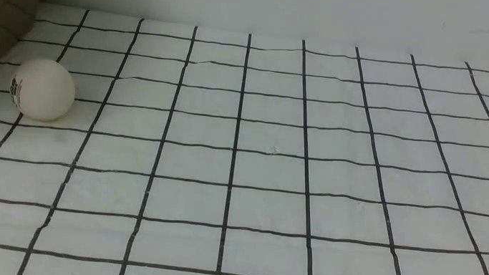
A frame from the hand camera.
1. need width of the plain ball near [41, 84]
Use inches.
1.5 inches
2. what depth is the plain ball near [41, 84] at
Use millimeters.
408 millimeters, roughly.
